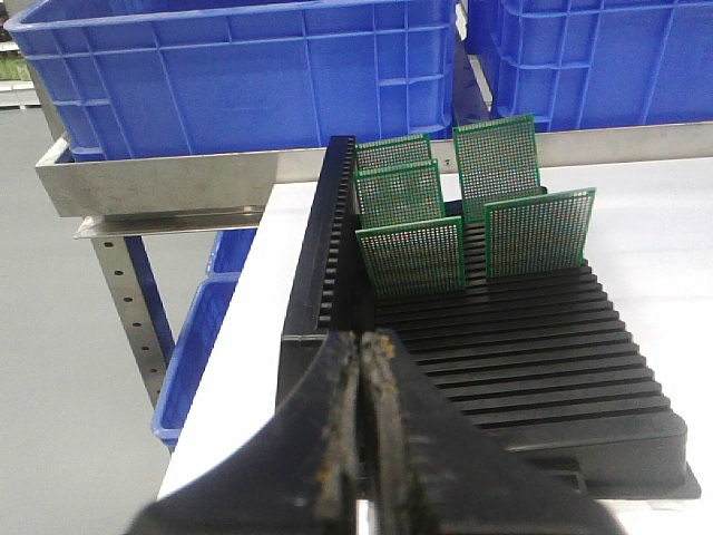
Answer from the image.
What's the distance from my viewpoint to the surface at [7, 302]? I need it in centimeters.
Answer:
~174.9 cm.
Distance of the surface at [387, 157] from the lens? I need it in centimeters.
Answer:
~43.1 cm.
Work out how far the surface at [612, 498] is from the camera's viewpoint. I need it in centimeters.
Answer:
~25.6 cm.
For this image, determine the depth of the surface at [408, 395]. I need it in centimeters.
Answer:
~8.6 cm.
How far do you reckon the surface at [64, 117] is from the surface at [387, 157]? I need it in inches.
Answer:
~13.9 in.
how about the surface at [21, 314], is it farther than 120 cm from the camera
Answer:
Yes.
